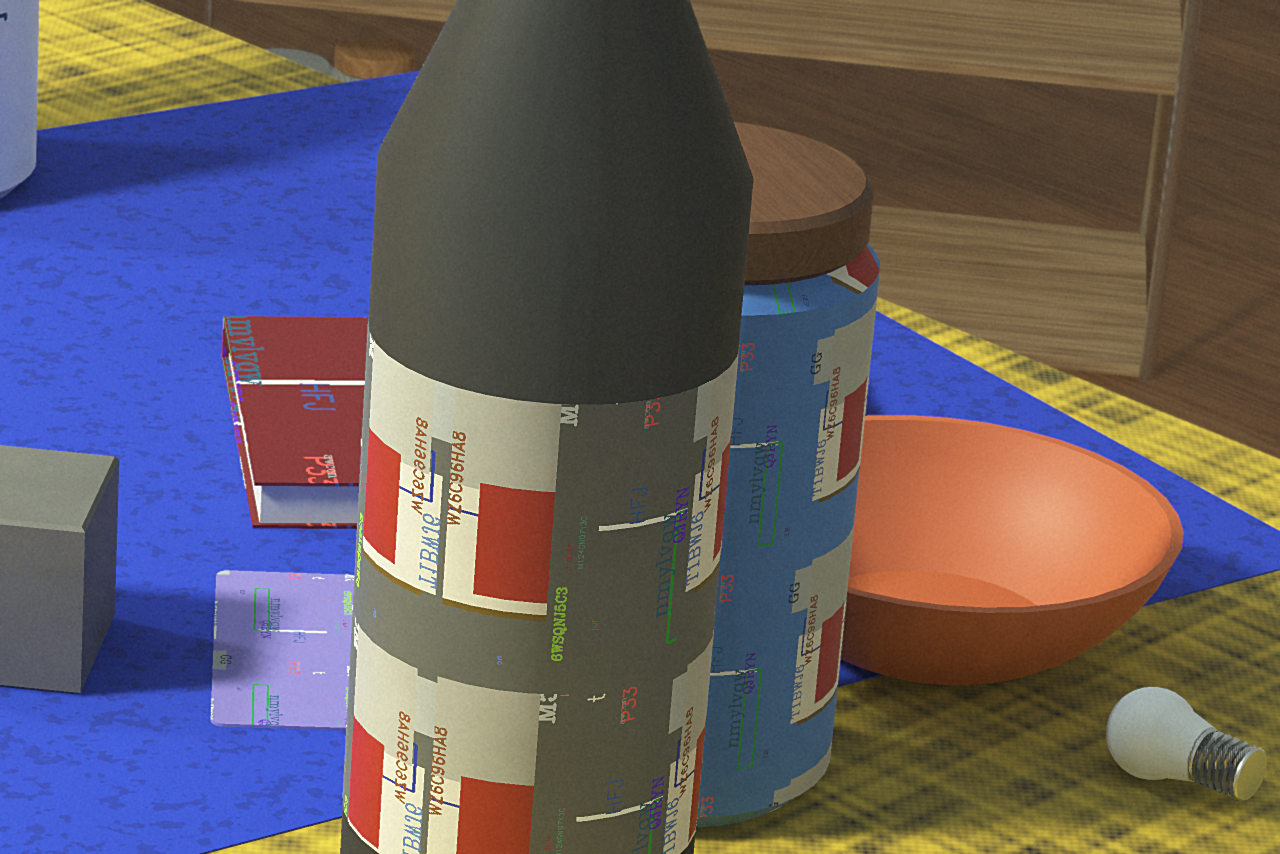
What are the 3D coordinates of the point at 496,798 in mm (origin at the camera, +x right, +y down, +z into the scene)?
(-29, 76, 912)

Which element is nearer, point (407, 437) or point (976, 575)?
point (407, 437)

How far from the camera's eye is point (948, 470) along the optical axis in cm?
117.7

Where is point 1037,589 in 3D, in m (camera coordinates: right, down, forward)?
(0.103, 0.042, 1.156)

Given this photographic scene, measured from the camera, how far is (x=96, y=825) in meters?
1.015

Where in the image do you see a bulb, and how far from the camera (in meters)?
[1180, 745], 1.061 meters

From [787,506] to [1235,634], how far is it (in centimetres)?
19.9

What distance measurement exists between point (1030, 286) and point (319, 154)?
71.76 inches

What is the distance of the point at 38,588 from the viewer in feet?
3.487

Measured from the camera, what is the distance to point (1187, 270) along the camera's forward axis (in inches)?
129.74

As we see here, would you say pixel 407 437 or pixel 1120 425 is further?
pixel 1120 425

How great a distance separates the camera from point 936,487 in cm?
117.6

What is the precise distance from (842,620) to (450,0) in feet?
6.754

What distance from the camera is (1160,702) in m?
1.066

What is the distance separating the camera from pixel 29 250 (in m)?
1.341

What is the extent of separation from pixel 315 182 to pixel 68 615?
371 mm

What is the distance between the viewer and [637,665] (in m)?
0.907

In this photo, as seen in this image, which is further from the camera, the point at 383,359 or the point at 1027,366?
the point at 1027,366
